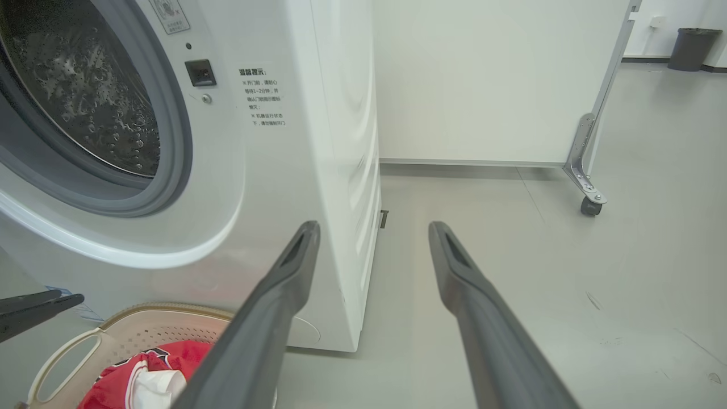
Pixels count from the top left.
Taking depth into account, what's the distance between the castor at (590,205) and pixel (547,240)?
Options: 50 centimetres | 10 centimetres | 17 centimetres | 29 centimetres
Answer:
17 centimetres
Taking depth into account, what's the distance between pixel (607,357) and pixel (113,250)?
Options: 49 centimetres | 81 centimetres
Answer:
81 centimetres
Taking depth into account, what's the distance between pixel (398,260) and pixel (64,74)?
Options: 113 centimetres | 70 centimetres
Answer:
70 centimetres
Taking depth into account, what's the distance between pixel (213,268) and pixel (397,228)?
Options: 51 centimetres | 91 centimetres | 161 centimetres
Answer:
51 centimetres
